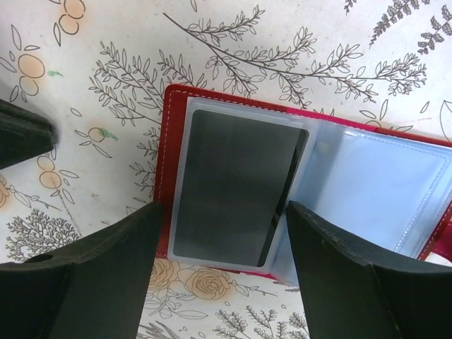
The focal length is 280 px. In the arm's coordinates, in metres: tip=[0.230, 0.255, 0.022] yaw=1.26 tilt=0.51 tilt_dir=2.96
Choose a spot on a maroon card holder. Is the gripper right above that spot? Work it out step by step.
Maroon card holder: pixel (167, 148)
Where the gripper would land: (224, 205)
Gap right in the picture ≈ -0.029 m
Gap up in the picture ≈ 0.032 m
Picture right, in the arm's axes = (cos(yaw), sin(yaw)) = (cos(1.26), sin(1.26)) = (0.306, 0.952)
Picture up, in the arm's axes = (-sin(yaw), cos(yaw)) = (-0.952, 0.306)
Move = gap right × picture right + gap up × picture up = -0.029 × (0.306, 0.952) + 0.032 × (-0.952, 0.306) = (-0.039, -0.018) m
Target = tip + move = (0.230, 0.255) + (-0.039, -0.018) = (0.191, 0.237) m
Distance to move = √((-0.039)² + (-0.018)²) = 0.043 m
Lined up (within 0.02 m)? 0.043 ≥ 0.02, so no
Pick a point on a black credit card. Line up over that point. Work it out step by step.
Black credit card: pixel (236, 186)
Where the gripper would land: (224, 205)
Gap right in the picture ≈ 0.007 m
Gap up in the picture ≈ 0.012 m
Picture right, in the arm's axes = (cos(yaw), sin(yaw)) = (cos(1.26), sin(1.26)) = (0.306, 0.952)
Picture up, in the arm's axes = (-sin(yaw), cos(yaw)) = (-0.952, 0.306)
Move = gap right × picture right + gap up × picture up = 0.007 × (0.306, 0.952) + 0.012 × (-0.952, 0.306) = (-0.009, 0.010) m
Target = tip + move = (0.230, 0.255) + (-0.009, 0.010) = (0.221, 0.265) m
Distance to move = √((-0.009)² + 0.010²) = 0.013 m
Lined up before moving (within 0.02 m)? 0.013 < 0.02, so yes
